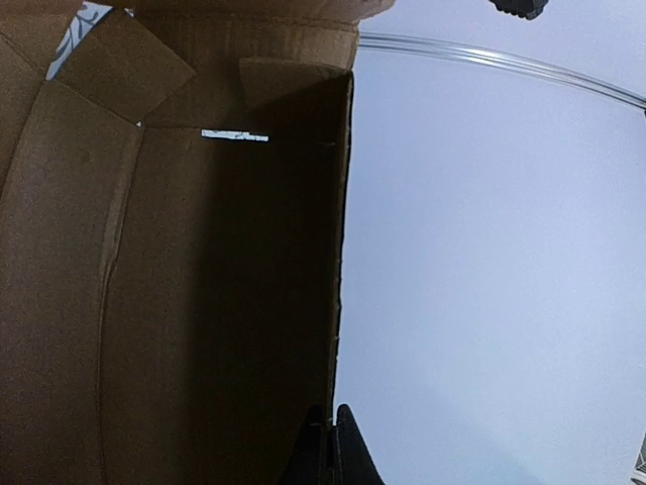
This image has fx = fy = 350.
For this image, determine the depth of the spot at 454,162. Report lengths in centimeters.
approximately 65.6 centimeters

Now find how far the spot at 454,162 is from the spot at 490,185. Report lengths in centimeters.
approximately 8.8 centimeters

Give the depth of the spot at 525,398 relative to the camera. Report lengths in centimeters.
approximately 58.0 centimeters

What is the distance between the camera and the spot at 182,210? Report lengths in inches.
approximately 5.5 inches

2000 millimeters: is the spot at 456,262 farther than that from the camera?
no

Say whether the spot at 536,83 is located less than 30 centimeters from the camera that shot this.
no

